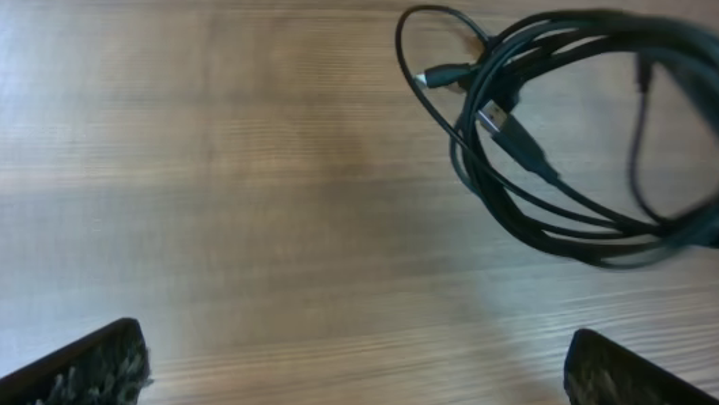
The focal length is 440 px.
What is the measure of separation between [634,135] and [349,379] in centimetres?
30.9

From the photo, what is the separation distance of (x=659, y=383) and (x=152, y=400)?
1.072ft

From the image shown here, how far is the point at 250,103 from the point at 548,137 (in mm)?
226

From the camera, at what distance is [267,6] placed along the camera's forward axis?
0.26 m

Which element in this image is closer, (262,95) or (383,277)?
(262,95)

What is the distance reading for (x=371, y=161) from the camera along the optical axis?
0.31 m

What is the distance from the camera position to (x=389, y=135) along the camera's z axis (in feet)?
1.00

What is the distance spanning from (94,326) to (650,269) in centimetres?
46.3

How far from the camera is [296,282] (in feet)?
1.04

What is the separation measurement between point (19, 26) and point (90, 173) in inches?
3.33

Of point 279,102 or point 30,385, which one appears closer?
point 30,385

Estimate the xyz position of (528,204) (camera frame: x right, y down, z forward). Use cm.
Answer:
(13.7, 0.1, 35.6)

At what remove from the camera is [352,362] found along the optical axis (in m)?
0.35

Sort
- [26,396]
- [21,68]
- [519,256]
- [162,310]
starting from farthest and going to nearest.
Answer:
1. [519,256]
2. [162,310]
3. [21,68]
4. [26,396]

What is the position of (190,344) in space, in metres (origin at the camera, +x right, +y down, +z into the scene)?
(-0.116, 0.098, 0.307)

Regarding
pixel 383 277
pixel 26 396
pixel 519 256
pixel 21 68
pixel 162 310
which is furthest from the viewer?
pixel 519 256

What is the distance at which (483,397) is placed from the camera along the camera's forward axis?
39.7 cm

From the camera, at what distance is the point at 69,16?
236 millimetres

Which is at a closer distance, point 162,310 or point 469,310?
point 162,310

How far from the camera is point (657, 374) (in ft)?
0.23

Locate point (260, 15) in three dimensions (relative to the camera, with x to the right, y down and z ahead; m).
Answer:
(-0.060, -0.113, 0.262)

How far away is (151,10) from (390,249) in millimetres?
218

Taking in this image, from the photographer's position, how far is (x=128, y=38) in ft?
0.81
